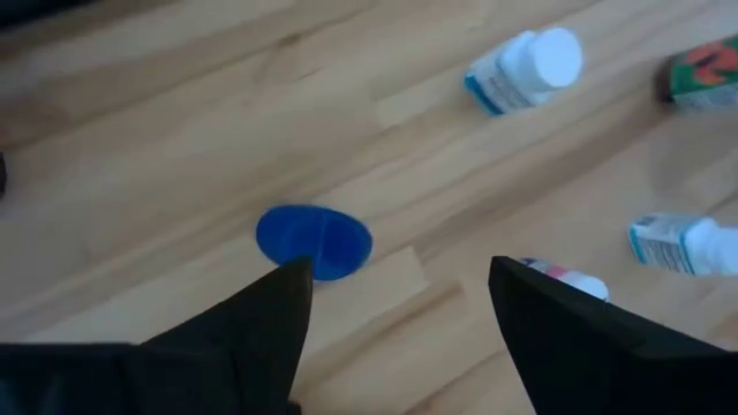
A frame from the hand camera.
Input: Does moving the small bottle at (698, 74) leftward, as the camera sees it, eat into the gap between it and the white cap at (551, 55)?
(A) yes (B) no
Output: A
Input: After rotating the image a quarter turn to the right, would the small bottle at (698, 74) sit below or above the white cap at (551, 55)?
(A) above (B) below
Output: B
